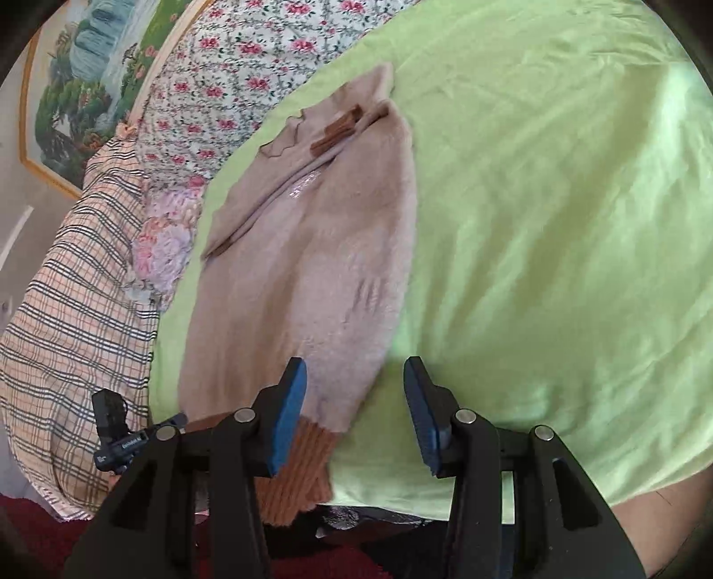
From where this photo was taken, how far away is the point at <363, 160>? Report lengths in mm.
234 millimeters
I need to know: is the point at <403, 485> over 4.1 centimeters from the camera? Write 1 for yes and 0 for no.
1
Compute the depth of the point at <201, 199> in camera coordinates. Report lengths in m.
0.749 meters
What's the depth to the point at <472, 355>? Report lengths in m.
0.098 meters
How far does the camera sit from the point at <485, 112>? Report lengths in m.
0.146 meters
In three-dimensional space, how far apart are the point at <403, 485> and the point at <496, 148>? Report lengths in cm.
18.4 centimeters
